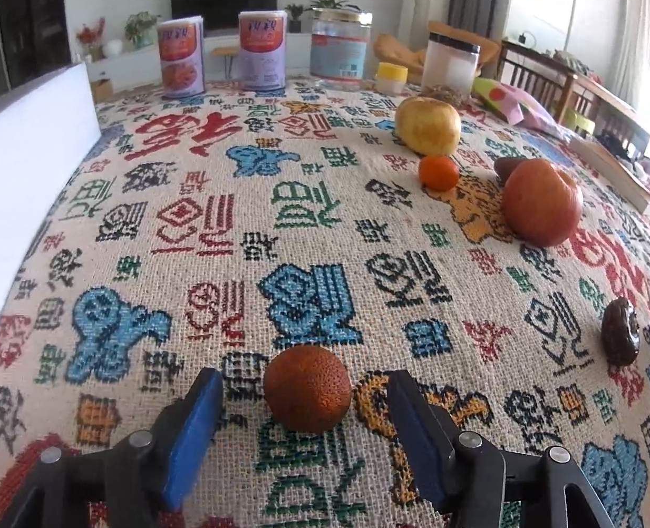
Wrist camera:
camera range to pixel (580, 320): 16.4 cm
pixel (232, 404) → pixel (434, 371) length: 8.8 cm
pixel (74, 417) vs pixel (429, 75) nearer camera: pixel (74, 417)
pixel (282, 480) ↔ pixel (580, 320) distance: 20.1 cm
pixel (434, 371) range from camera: 13.4 cm
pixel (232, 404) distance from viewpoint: 11.6 cm
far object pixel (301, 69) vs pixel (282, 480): pixel (301, 69)
